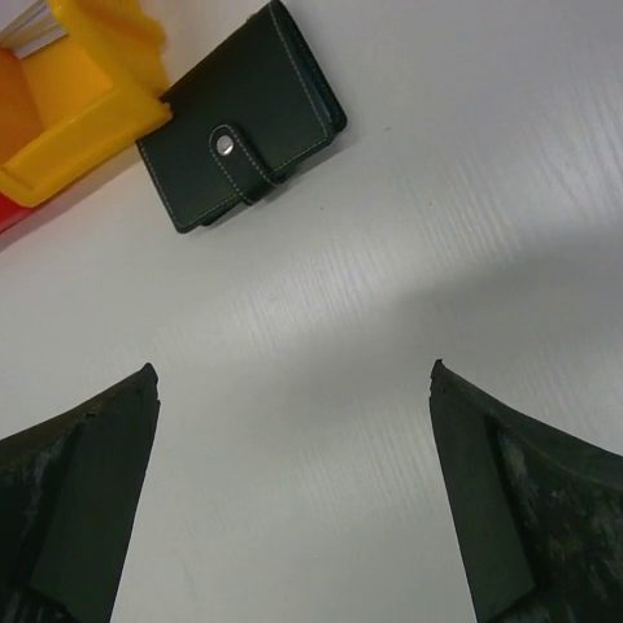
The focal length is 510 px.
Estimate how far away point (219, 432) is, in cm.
31.3
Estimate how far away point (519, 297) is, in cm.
23.3
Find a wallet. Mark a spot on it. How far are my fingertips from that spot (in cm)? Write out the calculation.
Where the fingertips would meet: at (292, 381), depth ≈ 14.9 cm
Wallet: at (256, 109), depth ≈ 25.1 cm
Forward = object depth - fingertip depth = 25.1 - 14.9 = 10.2 cm
Right of the fingertips ≈ -2.2 cm
Down from the fingertips ≈ -12.1 cm
Straight-line distance = √(forward² + right² + down²) = √(10.2² + (-2.2)² + (-12.1)²) = 16.0 cm
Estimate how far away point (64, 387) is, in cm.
36.3
